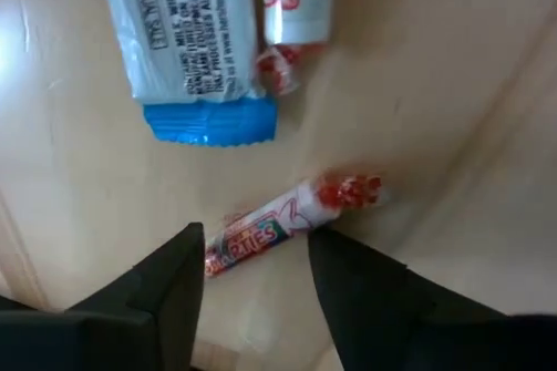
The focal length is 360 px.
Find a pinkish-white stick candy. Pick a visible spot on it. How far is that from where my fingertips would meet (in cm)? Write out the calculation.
Where the fingertips would meet: at (260, 237), depth ≈ 11.0 cm
Pinkish-white stick candy: at (288, 222), depth ≈ 10.0 cm
Forward = object depth - fingertip depth = 10.0 - 11.0 = -1.0 cm
Right of the fingertips ≈ 0.7 cm
Down from the fingertips ≈ -0.6 cm
Total distance = √(forward² + right² + down²) = √((-1.0)² + 0.7² + (-0.6)²) = 1.4 cm
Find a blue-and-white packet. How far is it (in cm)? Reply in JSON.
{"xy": [191, 49], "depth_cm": 6.8}
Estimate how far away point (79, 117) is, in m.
0.101
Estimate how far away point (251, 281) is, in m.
0.125
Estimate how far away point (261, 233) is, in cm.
10.4
